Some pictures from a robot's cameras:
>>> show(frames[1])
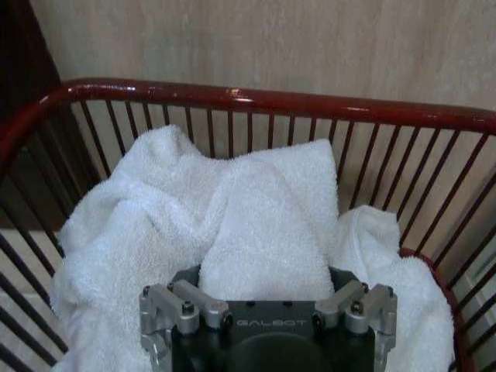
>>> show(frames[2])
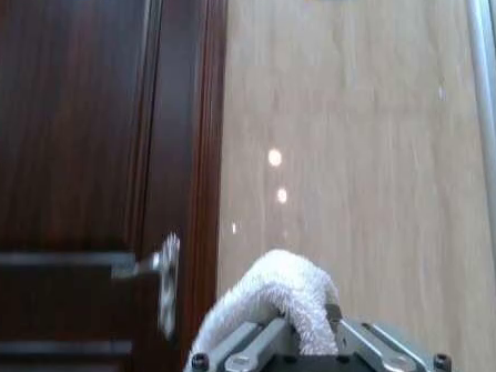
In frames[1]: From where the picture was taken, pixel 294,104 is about 23cm away.
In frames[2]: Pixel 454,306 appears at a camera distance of 60cm.
